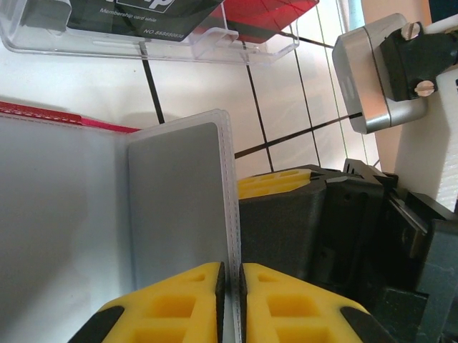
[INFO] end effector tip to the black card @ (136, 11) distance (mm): 117
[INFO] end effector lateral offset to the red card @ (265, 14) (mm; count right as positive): +23
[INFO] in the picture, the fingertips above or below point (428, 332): above
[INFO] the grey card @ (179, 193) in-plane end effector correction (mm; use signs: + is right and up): [-20, +18]
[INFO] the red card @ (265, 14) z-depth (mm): 189
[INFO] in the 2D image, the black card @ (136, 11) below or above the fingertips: above
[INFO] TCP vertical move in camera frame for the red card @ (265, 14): up
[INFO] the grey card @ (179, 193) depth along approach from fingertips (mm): 23
